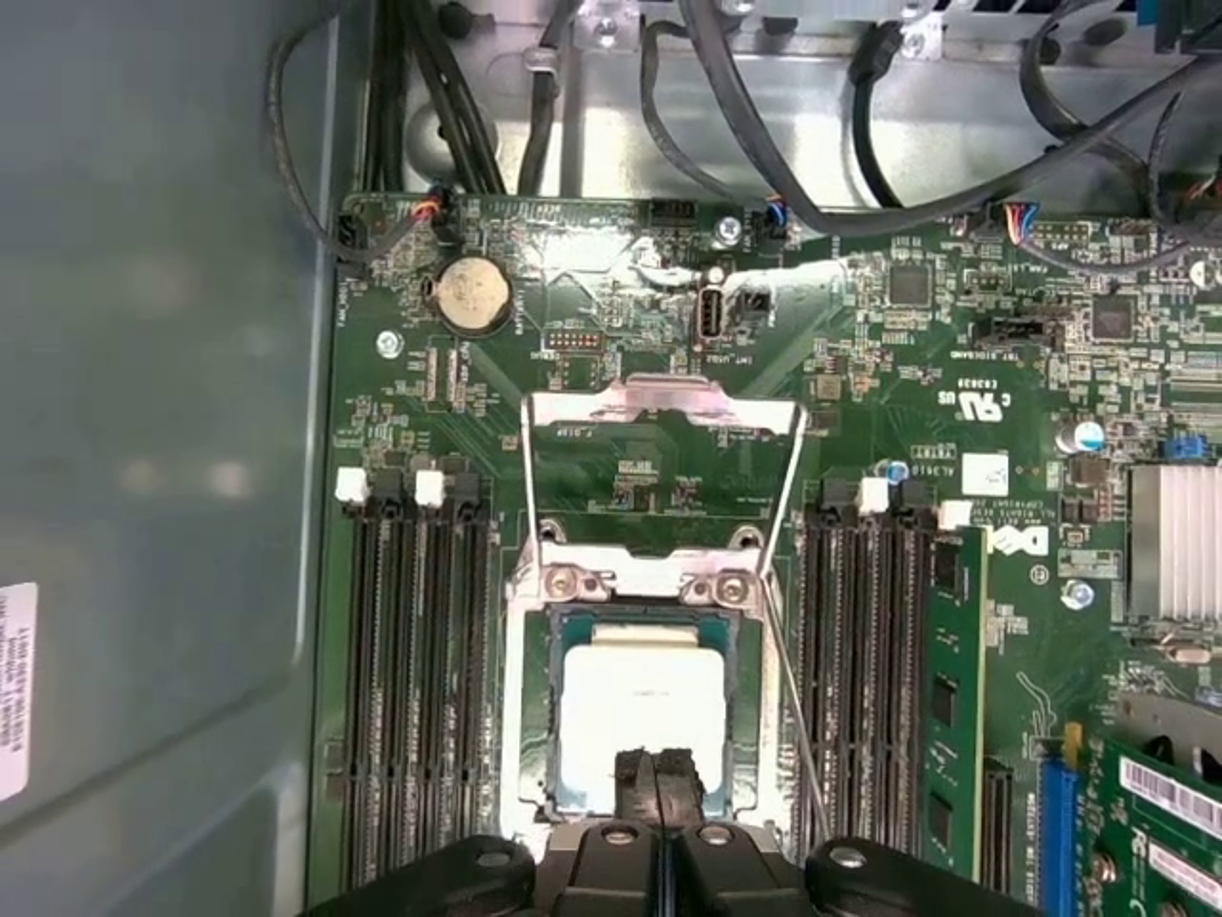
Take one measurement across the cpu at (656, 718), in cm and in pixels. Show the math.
Real size ≈ 4.5 cm
Opposite edges: (558, 718), (726, 718)
Size in the image = 726 − 558 = 168 px
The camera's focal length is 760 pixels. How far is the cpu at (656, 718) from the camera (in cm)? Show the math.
Depth = focal length × real size ÷ size in the image = 760 × 4.5 ÷ 168 = 20.4 cm
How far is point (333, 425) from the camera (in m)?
0.21
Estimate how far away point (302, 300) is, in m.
0.20
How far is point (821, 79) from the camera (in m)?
0.23
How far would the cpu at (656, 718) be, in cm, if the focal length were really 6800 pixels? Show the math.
Depth = focal length × real size ÷ size in the image = 6800 × 4.5 ÷ 168 = 182.1 cm
